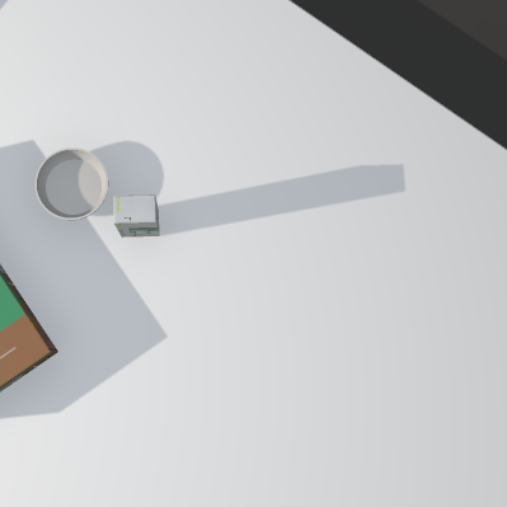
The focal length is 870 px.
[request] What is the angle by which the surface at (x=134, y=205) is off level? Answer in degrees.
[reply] 0
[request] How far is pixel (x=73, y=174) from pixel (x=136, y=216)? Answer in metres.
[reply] 0.12
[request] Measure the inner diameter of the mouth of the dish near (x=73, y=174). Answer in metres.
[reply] 0.06
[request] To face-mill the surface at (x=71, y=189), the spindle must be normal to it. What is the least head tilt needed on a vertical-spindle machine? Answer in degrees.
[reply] 0
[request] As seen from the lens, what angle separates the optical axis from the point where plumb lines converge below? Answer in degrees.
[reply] 8
